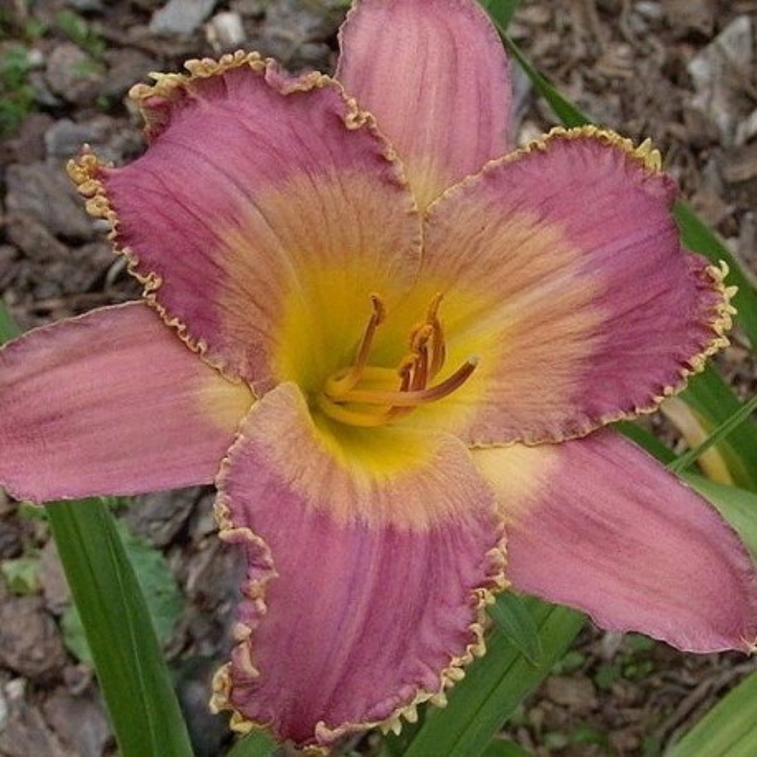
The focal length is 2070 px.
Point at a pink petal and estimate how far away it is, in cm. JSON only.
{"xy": [347, 576], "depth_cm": 34.6}
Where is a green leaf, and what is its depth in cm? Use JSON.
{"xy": [151, 590], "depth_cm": 53.4}
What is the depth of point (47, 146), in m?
0.605
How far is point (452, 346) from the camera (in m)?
0.395
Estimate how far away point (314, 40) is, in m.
0.648
